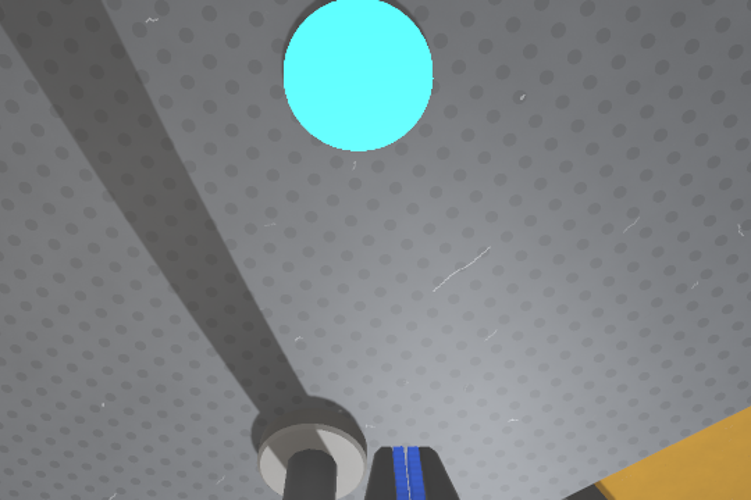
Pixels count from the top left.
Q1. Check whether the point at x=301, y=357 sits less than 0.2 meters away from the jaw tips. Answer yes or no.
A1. no

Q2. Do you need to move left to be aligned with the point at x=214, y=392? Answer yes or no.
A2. yes

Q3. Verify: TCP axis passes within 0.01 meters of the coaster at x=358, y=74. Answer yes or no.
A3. no

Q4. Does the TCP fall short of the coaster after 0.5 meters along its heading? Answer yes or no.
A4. no

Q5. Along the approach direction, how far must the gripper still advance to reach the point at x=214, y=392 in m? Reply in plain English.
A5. The fingertips would draw even with the point at x=214, y=392 after a forward move of 0.287 meters.

